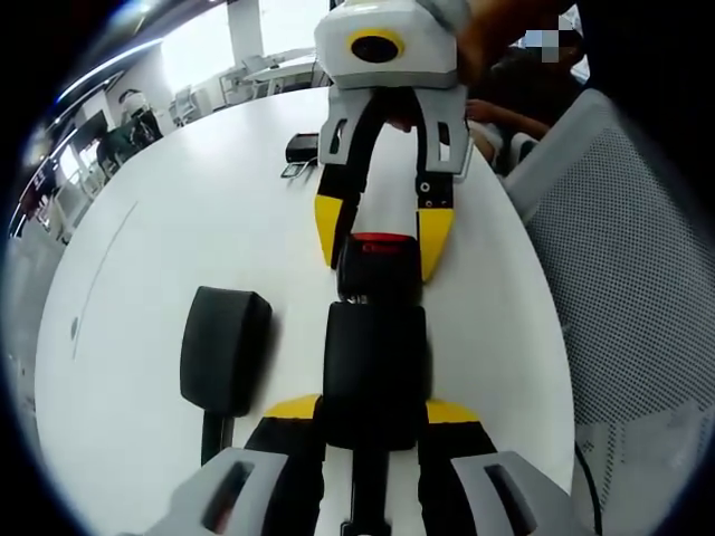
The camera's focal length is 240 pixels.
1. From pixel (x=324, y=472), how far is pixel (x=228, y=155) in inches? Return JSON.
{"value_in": 14.9}
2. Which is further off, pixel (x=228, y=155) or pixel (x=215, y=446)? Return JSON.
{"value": "pixel (x=228, y=155)"}
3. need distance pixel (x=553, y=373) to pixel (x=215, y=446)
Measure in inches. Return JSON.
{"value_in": 9.0}
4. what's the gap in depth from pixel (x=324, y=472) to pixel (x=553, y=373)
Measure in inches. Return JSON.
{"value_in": 1.0}
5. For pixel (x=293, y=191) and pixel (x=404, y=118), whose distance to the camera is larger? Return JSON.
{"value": "pixel (x=293, y=191)"}
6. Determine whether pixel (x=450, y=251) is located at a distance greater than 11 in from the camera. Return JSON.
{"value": false}
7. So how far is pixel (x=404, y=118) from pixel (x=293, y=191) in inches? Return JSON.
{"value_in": 4.8}
